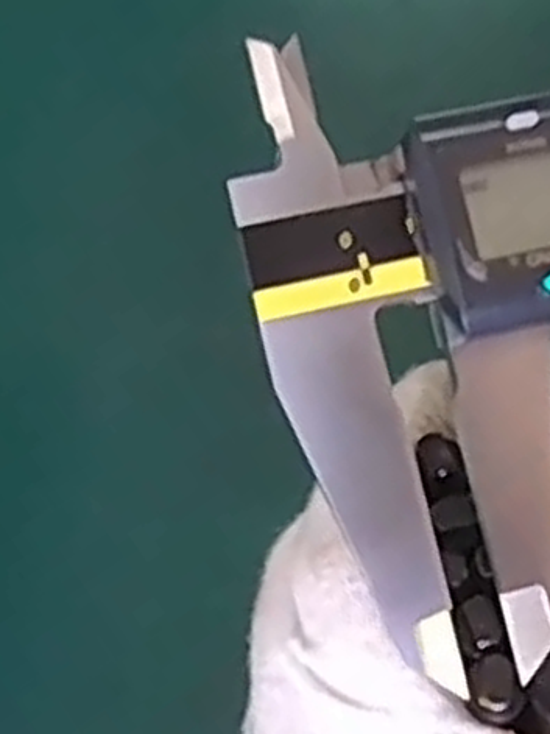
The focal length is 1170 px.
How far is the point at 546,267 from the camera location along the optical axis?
0.471ft

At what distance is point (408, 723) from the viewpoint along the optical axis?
14.8cm

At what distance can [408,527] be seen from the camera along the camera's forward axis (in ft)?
0.48

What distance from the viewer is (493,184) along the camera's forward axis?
0.15 metres

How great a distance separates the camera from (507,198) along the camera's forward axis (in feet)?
0.48

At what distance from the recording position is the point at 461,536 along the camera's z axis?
0.15 metres

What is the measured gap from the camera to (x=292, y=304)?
149 millimetres

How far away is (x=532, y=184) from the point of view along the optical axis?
0.15 m
